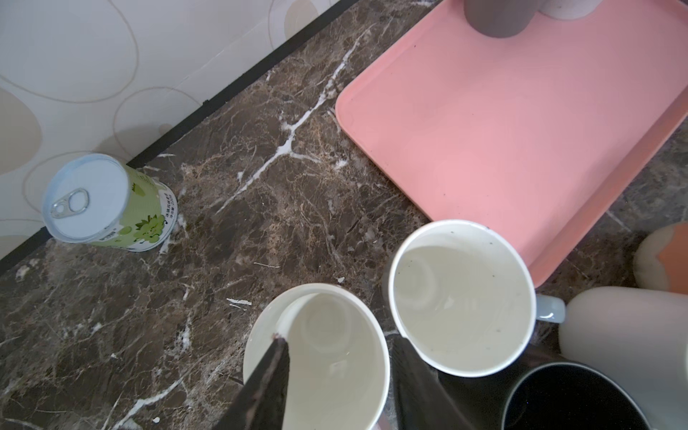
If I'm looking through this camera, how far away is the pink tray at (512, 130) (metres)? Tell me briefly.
0.263m.

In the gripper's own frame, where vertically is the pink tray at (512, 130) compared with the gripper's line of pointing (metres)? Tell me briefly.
Around 0.047m up, I think.

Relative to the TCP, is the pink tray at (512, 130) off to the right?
Yes.

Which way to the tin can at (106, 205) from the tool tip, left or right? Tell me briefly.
Confirmed: left.

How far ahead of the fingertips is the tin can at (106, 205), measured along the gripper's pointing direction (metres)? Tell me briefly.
Estimated 0.128m.

